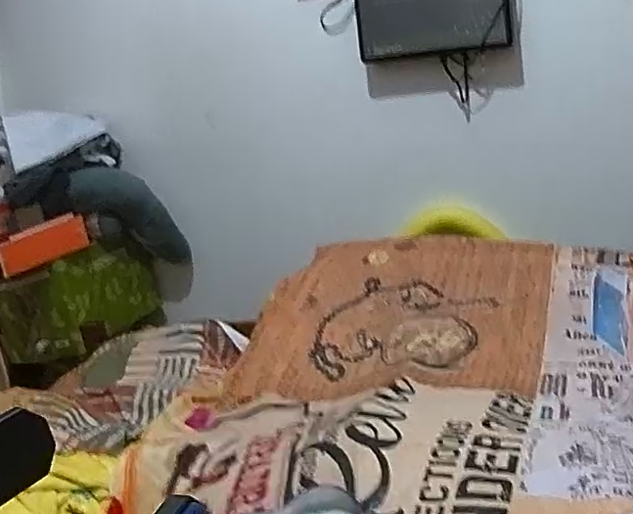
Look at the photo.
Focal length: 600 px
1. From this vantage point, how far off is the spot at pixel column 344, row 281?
91.8 centimeters.
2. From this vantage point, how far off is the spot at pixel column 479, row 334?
78.4 centimeters.
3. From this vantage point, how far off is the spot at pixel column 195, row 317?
207.9 centimeters.
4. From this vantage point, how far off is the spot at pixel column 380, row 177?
168.2 centimeters.
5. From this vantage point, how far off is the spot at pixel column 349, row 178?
171.9 centimeters.
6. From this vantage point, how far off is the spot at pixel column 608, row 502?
36.4 centimeters.
